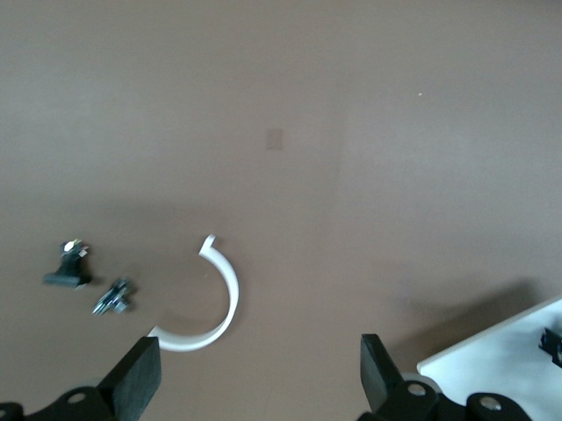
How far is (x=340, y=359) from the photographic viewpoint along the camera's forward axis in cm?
52.6

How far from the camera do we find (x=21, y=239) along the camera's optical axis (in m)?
0.50

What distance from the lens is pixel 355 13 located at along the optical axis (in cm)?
46.4

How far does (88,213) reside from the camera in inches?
19.56

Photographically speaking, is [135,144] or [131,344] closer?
[135,144]

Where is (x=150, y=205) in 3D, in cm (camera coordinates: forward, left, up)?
(49.6, 19.4, 1.3)

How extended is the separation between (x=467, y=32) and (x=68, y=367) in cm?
77.1

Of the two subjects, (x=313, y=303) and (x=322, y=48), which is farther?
(x=313, y=303)

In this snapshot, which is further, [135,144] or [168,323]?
[168,323]

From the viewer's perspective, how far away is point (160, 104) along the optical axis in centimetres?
47.8

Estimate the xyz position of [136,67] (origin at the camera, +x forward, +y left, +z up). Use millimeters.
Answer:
(471, 205, 206)

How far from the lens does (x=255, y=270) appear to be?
0.51 metres

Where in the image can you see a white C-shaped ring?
(215, 299)

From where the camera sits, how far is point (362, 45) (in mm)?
469

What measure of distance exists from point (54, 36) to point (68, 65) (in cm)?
4.1

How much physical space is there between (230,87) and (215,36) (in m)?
0.07

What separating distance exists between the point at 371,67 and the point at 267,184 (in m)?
0.22

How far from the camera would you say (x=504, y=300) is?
1.691ft
